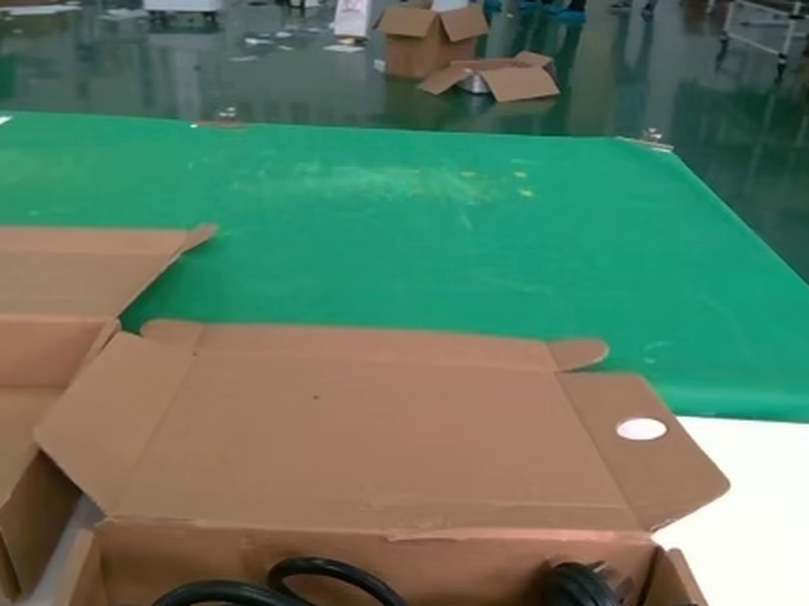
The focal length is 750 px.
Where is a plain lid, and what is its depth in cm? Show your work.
Pixel: (417, 434)
Edges: (49, 416), (698, 447)
Size in the image = √((698 - 49)² + (447 - 416)²) = 650 px
Real size ≈ 32.0 cm
Distance = focal length × real size / size in the image = 750 × 32.0 / 650 = 36.9 cm
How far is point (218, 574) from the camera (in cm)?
31.8
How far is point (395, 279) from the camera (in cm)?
58.8
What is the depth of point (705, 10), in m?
5.67
